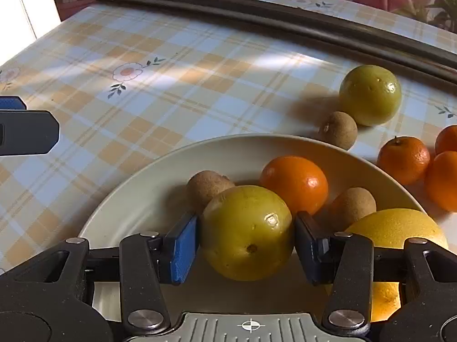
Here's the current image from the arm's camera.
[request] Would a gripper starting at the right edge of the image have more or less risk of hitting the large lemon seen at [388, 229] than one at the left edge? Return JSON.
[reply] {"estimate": "more"}
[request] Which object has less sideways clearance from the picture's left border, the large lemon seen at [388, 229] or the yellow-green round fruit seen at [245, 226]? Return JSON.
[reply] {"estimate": "the yellow-green round fruit"}
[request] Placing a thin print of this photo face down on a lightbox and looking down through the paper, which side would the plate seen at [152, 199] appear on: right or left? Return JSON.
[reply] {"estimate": "right"}
